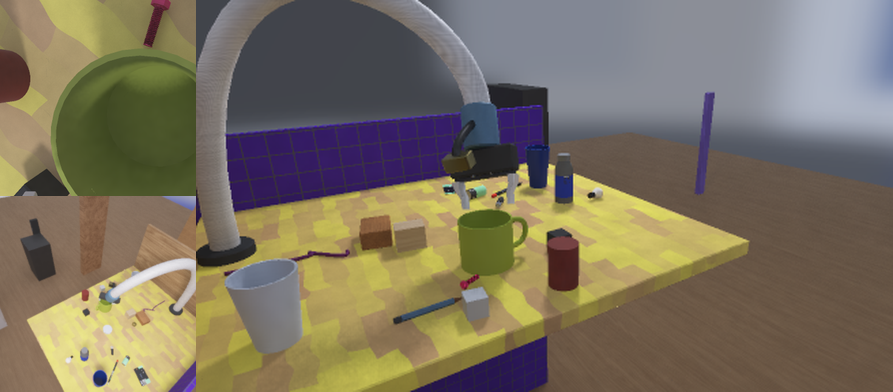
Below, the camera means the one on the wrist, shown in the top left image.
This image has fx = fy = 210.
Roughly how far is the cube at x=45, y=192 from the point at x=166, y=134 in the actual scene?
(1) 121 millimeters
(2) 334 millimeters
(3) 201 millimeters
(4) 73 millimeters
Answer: 1
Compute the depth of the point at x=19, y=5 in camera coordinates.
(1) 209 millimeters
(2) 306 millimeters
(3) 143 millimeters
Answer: 1
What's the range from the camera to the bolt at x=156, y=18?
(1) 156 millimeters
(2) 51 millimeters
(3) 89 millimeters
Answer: 1
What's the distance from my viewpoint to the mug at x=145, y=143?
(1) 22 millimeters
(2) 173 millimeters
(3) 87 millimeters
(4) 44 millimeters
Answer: 2
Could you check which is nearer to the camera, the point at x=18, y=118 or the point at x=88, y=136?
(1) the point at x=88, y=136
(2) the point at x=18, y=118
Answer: 1
